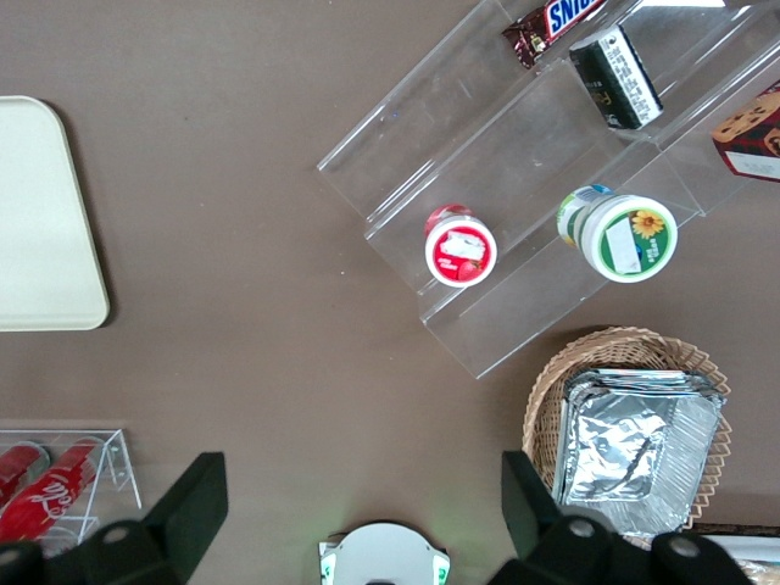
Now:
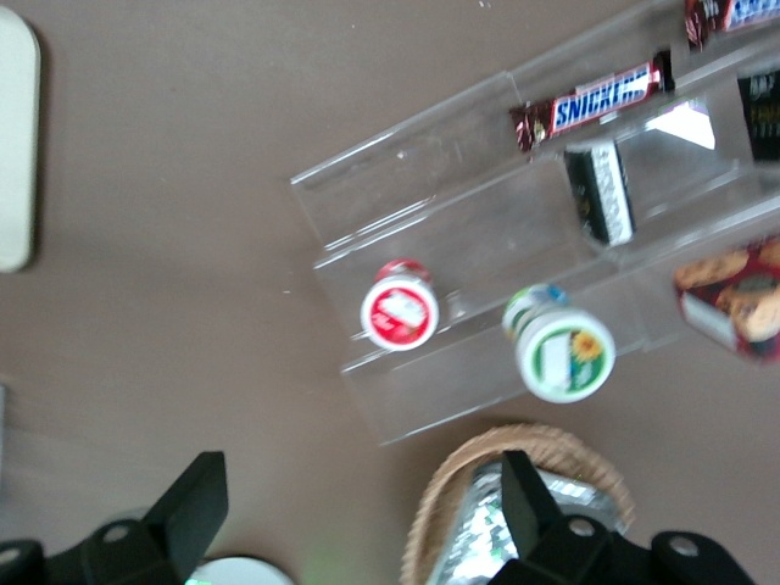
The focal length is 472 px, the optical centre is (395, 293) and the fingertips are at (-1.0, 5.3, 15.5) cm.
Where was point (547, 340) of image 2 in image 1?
[609, 228]
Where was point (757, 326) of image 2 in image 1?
out of view
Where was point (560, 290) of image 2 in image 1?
[602, 186]
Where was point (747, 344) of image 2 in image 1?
out of view
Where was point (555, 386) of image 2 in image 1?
[629, 268]
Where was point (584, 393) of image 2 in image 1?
[657, 267]
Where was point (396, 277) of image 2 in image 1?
[447, 220]
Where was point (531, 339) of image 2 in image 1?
[593, 234]
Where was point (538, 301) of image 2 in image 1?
[587, 199]
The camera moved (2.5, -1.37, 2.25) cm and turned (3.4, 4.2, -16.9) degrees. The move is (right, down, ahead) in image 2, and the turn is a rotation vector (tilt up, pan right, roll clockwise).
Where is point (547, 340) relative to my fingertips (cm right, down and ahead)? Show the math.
Same point in image 1: (609, 228)
Lens distortion: small
With the camera's turn undone = (609, 228) rotated by (-3.4, -4.2, 16.9) degrees = (574, 315)
Parallax in x = 574 - 547 = 27 px
Pixels from centre = 574 - 395 = 179 px
Depth = (focal length * move right - pixels from centre * move ahead) / parallax = (472 * 2.5 - 179 * 2.25) / 27 = (1180 - 402.75) / 27 = 777.25 / 27 = 28.8 cm
Right of the camera = (x - centre x) * depth / focal length = (547 - 395) * 28.8 / 472 = 9.3 cm
Down from the camera = (y - centre y) * depth / focal length = (340 - 293) * 28.8 / 472 = 2.9 cm
Offset = (right, down, depth) - fingertips = (9.3, 2.9, 28.8) - (-1.0, 5.3, 15.5) = (10.3, -2.4, 13.3) cm
Is that point where the fingertips would close? no
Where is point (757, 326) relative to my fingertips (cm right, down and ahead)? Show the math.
Same point in image 1: out of view, so can't triangulate
Depth by eye: about 26.8 cm
Right of the camera: about 20.9 cm
Down from the camera: about 1.9 cm
Offset = (right, down, depth) - fingertips = (20.9, 1.9, 26.8) - (-1.0, 5.3, 15.5) = (21.9, -3.4, 11.3) cm
Is that point where the fingertips would close? no
